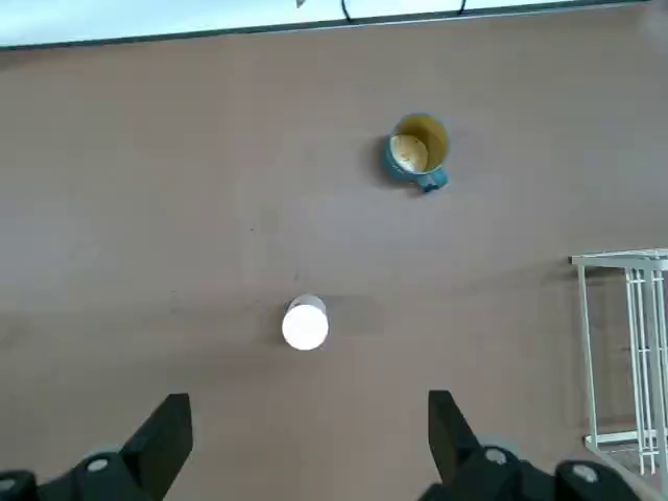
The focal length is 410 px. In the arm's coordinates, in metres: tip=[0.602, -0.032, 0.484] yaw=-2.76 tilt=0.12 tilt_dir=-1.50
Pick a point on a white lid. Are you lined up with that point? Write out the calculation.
White lid: pixel (305, 323)
Spot straight below the gripper: (319, 288)
Gap right in the picture ≈ -0.017 m
Gap up in the picture ≈ -0.033 m
Picture right, in the arm's axes = (cos(yaw), sin(yaw)) = (cos(-2.76), sin(-2.76)) = (-0.928, -0.372)
Picture up, in the arm's axes = (-sin(yaw), cos(yaw)) = (0.372, -0.928)
Move = gap right × picture right + gap up × picture up = -0.017 × (-0.928, -0.372) + (-0.033) × (0.372, -0.928) = (0.004, 0.037) m
Goal = tip + move = (0.602, -0.032) + (0.004, 0.037) = (0.606, 0.005) m
Distance to move = √(0.004² + 0.037²) = 0.037 m
Lined up (within 0.02 m)? 0.037 ≥ 0.02, so no
